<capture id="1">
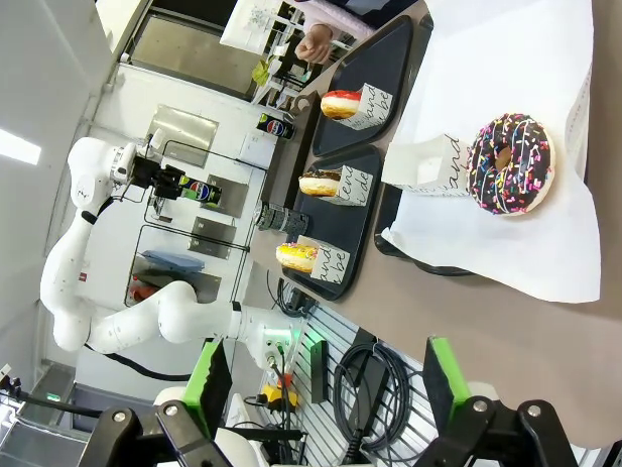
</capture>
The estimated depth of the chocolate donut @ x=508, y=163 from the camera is 278 millimeters.
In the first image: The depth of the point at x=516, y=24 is 312 millimeters.
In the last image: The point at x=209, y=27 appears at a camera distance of 3754 millimeters.
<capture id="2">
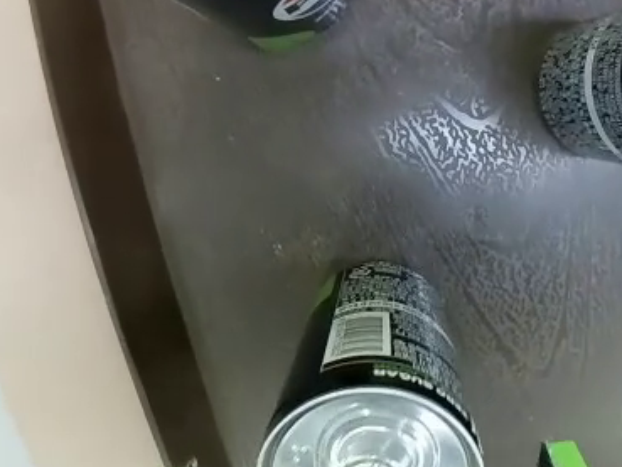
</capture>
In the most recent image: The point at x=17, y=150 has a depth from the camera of 241 millimeters.
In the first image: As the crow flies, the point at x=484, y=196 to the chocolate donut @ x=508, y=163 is 39 millimeters.
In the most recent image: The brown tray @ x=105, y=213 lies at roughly 223 millimeters from the camera.
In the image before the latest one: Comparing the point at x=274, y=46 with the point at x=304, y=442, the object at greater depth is the point at x=274, y=46.
